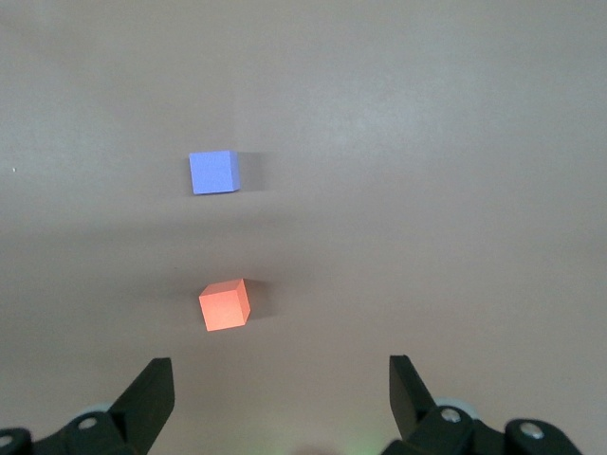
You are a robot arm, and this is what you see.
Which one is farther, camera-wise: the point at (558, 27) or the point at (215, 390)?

Out of the point at (558, 27) and the point at (215, 390), the one further from the camera is the point at (215, 390).

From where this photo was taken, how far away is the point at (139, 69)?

The point at (139, 69) is at a depth of 56.2 centimeters.

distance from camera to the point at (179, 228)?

The z-distance from the camera to the point at (179, 228) is 61.4 centimeters.

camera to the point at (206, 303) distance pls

The depth at the point at (206, 303) is 57.8 centimeters.

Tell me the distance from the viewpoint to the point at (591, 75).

Seen from the camera, the point at (591, 75) lies at a depth of 55.8 centimeters.

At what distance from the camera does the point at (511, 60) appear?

The distance between the lens and the point at (511, 60) is 55.4 centimeters.

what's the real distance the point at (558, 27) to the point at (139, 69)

A string stretched from the point at (558, 27) to the point at (139, 69) would measure 63.6 centimeters.

